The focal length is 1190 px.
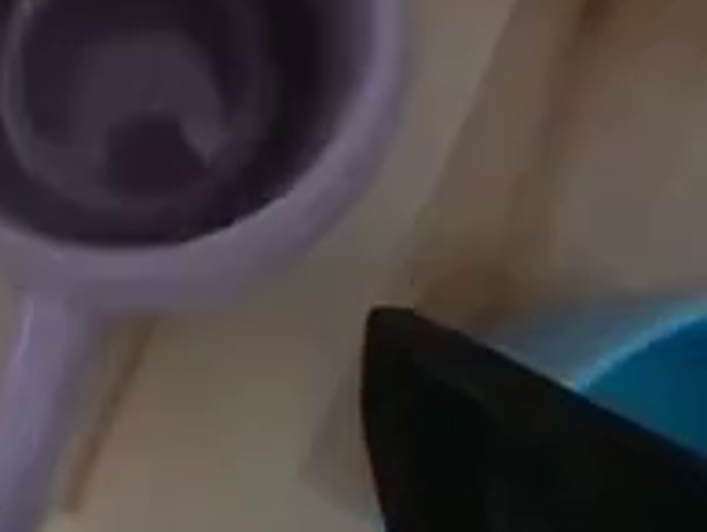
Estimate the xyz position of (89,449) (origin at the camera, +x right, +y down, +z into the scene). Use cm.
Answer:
(-6.0, 4.2, 26.8)

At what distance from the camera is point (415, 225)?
27.7 centimetres

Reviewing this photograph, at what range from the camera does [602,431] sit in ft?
0.284

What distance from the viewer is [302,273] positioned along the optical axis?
273 mm

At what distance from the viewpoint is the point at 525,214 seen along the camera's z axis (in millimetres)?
281

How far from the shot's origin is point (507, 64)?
278mm

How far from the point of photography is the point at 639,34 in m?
0.282

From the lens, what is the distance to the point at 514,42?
27.8 centimetres

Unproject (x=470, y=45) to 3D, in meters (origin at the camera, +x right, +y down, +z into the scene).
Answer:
(0.025, -0.050, 0.277)

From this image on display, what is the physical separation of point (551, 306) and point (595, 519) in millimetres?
209

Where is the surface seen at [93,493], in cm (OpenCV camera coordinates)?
(-5.9, 5.2, 26.9)

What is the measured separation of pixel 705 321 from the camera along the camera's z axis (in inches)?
7.57

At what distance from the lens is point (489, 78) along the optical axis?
278mm
